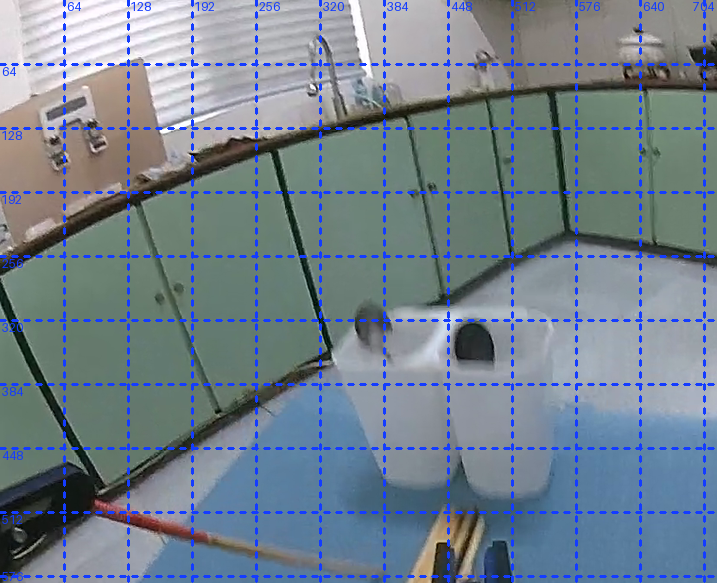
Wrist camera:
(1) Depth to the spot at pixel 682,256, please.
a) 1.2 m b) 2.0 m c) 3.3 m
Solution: b)
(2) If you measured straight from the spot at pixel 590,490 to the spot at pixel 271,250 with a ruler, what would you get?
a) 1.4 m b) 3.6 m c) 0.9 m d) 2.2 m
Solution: a)
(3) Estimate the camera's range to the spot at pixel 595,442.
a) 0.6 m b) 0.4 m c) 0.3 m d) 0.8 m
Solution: b)
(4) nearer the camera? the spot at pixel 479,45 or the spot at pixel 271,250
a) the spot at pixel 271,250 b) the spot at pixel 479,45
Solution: a)
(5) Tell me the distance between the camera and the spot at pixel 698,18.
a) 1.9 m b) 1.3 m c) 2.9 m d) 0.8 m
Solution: a)
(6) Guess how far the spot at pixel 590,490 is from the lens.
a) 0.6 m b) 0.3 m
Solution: b)
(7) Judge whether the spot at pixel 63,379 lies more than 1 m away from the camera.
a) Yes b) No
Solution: a)
